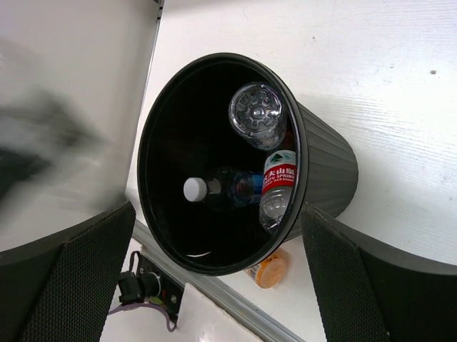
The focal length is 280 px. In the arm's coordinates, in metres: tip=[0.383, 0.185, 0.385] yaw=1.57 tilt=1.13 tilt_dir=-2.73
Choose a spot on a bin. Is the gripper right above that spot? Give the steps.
Bin: at (332, 167)
Spot straight below the gripper: (377, 203)
Error right in the image ≈ -0.013 m
Error up in the image ≈ 0.042 m
Image right, in the arm's axes = (cos(yaw), sin(yaw)) = (cos(1.57), sin(1.57)) = (0.001, 1.000)
Image up, in the arm's axes = (-sin(yaw), cos(yaw)) = (-1.000, 0.001)
Move = error right × image right + error up × image up = -0.013 × (0.001, 1.000) + 0.042 × (-1.000, 0.001) = (-0.042, -0.013) m
Goal = tip + move = (0.383, 0.185) + (-0.042, -0.013) = (0.341, 0.172) m
Distance to move = √((-0.042)² + (-0.013)²) = 0.044 m
Lined up (within 0.02 m)? 0.044 ≥ 0.02, so no
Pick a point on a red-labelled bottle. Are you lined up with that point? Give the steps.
Red-labelled bottle: at (279, 187)
Spot straight below the gripper: (377, 203)
Error right in the image ≈ -0.085 m
Error up in the image ≈ 0.022 m
Image right, in the arm's axes = (cos(yaw), sin(yaw)) = (cos(1.57), sin(1.57)) = (0.001, 1.000)
Image up, in the arm's axes = (-sin(yaw), cos(yaw)) = (-1.000, 0.001)
Move = error right × image right + error up × image up = -0.085 × (0.001, 1.000) + 0.022 × (-1.000, 0.001) = (-0.022, -0.085) m
Goal = tip + move = (0.383, 0.185) + (-0.022, -0.085) = (0.361, 0.100) m
Distance to move = √((-0.022)² + (-0.085)²) = 0.088 m
Lined up (within 0.02 m)? 0.088 ≥ 0.02, so no
